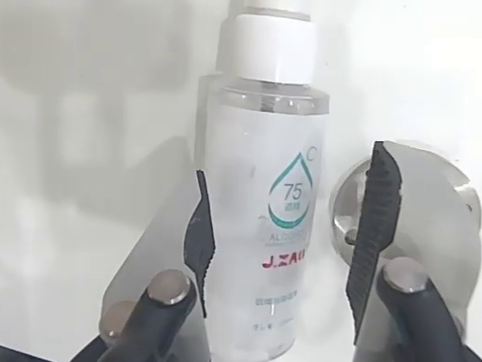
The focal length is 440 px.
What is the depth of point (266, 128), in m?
0.13
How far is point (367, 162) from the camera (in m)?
0.17
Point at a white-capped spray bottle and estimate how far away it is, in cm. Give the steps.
Pixel: (266, 113)
Edge pixels: (205, 135), (322, 149)
Span in pixels = √((322 − 205)² + (149 − 135)²) = 118 px
Physical span ≈ 3.8 cm
Depth = focal length × physical span / span in pixels = 440 × 3.8 / 118 = 14.2 cm
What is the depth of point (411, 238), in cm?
8.9
